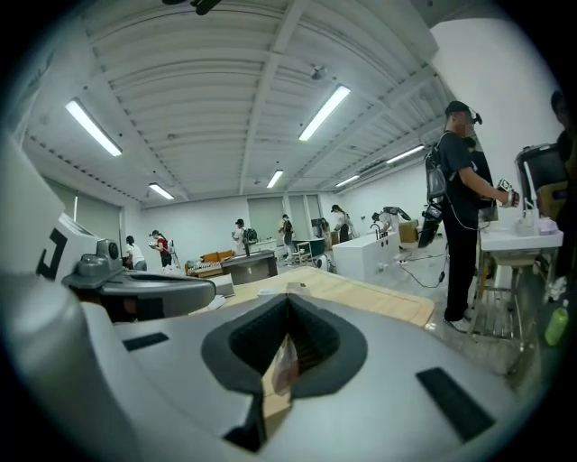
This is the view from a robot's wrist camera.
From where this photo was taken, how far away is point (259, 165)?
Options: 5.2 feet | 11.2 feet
11.2 feet
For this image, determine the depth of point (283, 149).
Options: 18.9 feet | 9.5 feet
9.5 feet
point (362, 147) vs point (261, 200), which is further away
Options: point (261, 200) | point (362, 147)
point (261, 200)
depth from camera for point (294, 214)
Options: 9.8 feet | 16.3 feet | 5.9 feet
16.3 feet
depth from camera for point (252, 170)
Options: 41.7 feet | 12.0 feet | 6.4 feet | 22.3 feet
12.0 feet
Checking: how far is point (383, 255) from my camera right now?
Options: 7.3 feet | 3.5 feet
7.3 feet
